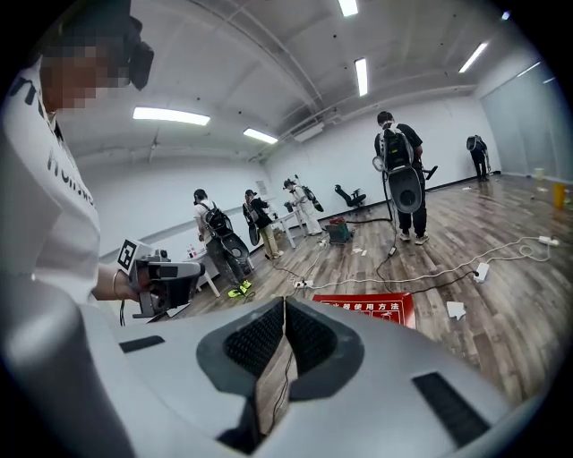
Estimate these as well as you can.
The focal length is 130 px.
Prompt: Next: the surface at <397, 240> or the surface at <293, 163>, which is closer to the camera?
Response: the surface at <397, 240>

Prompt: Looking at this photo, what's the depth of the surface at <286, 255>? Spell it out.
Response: two hundred seventy-nine centimetres

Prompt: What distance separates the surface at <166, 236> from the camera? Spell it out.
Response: two hundred eighteen centimetres

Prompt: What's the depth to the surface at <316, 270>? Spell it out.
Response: one hundred seventy-five centimetres

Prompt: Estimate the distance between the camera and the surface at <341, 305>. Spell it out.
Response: forty-one centimetres

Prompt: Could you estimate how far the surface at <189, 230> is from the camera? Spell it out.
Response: two hundred fifty-nine centimetres

